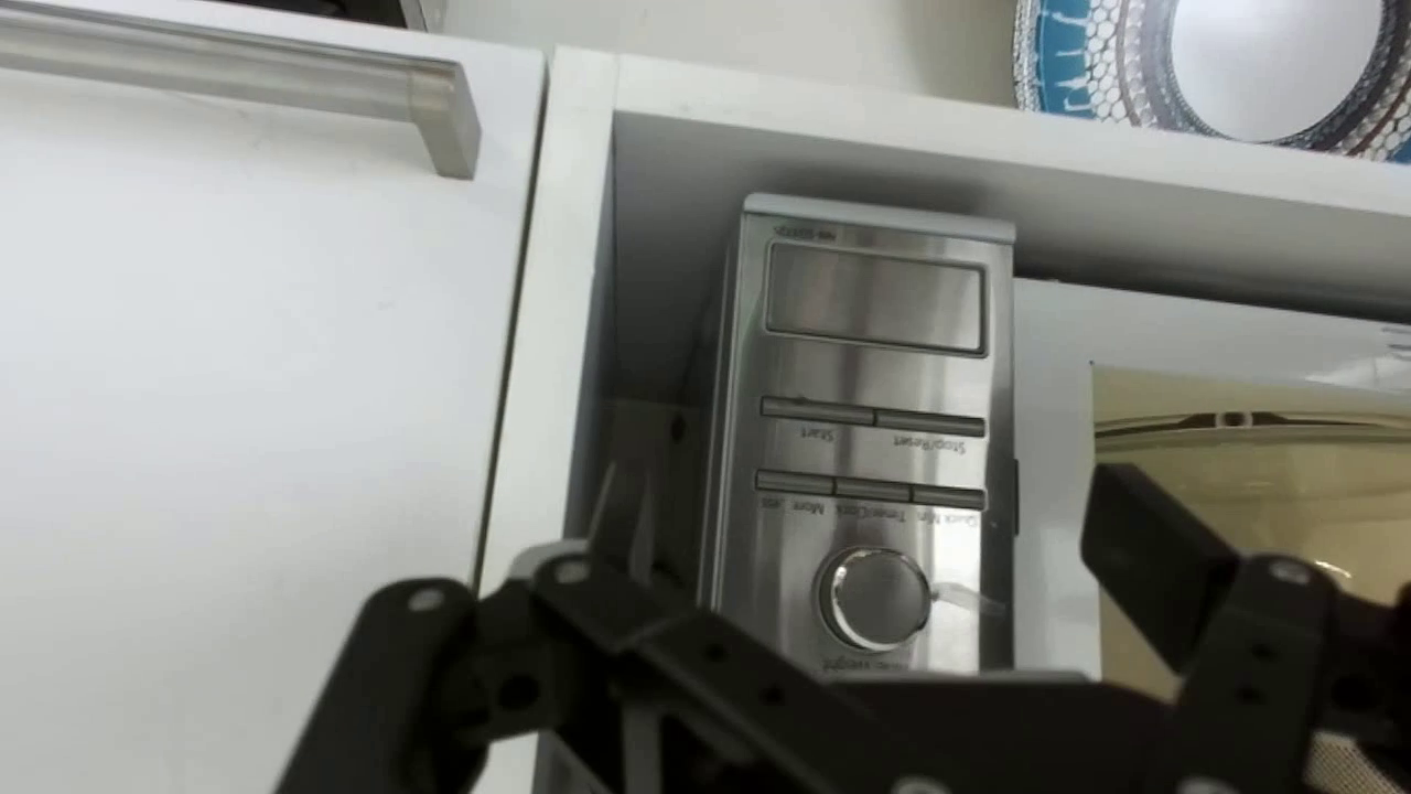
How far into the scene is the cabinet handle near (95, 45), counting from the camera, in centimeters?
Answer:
The cabinet handle near (95, 45) sits 19.2 centimeters from the camera.
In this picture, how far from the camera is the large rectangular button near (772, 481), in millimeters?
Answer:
The large rectangular button near (772, 481) has a depth from the camera of 230 millimeters.
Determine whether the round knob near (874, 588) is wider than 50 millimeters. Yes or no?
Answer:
No
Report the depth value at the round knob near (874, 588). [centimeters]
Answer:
Along the camera's viewing axis, the round knob near (874, 588) is 22.0 centimeters out.
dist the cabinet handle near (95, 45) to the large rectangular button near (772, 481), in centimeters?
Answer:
The vector from the cabinet handle near (95, 45) to the large rectangular button near (772, 481) has a length of 19.9 centimeters.
